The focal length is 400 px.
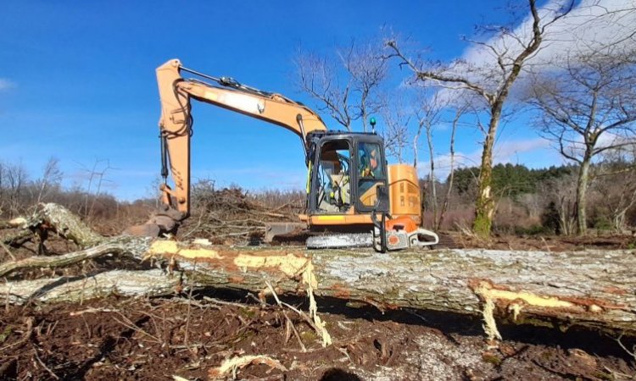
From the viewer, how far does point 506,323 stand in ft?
12.2

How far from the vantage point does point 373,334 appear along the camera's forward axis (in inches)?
156

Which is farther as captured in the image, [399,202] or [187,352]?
[399,202]

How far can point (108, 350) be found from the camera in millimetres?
3322

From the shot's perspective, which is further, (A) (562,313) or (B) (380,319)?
(B) (380,319)

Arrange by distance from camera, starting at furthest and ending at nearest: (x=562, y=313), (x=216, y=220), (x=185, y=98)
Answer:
1. (x=216, y=220)
2. (x=185, y=98)
3. (x=562, y=313)

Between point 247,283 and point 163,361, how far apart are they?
1.17m

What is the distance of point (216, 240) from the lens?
8.27 m

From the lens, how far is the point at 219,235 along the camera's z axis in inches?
333

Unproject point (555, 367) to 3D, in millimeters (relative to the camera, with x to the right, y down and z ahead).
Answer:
(1985, 1476, 3354)

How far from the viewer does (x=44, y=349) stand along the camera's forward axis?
3.18m

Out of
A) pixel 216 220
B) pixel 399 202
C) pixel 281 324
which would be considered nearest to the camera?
pixel 281 324

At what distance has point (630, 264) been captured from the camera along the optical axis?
3285 mm

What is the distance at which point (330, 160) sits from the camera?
6242mm

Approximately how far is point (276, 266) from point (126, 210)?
26.0ft

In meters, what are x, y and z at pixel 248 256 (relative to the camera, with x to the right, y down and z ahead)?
(-0.73, 0.69, 4.20)

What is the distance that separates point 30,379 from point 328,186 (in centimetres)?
423

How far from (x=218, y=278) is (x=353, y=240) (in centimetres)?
183

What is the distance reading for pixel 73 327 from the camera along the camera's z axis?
3631 millimetres

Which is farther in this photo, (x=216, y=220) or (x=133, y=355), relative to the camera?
(x=216, y=220)

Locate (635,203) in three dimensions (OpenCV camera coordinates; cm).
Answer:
(1186, 49, 1501)

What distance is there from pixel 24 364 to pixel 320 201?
397 centimetres

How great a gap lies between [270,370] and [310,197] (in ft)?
10.1
